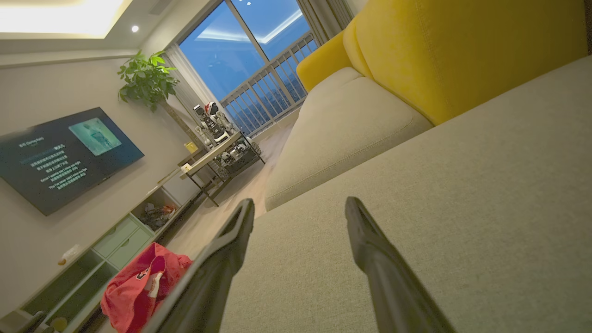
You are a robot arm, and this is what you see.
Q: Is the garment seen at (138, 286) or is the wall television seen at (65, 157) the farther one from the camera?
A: the wall television
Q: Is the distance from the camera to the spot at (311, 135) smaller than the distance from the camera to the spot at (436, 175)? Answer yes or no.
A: no
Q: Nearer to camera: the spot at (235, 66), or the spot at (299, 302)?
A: the spot at (299, 302)
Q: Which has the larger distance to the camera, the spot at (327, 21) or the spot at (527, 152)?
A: the spot at (327, 21)
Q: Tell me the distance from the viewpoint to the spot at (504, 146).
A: 10.7 inches
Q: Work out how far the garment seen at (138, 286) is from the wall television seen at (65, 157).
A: 94.1 inches
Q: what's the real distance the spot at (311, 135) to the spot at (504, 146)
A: 26.6 inches
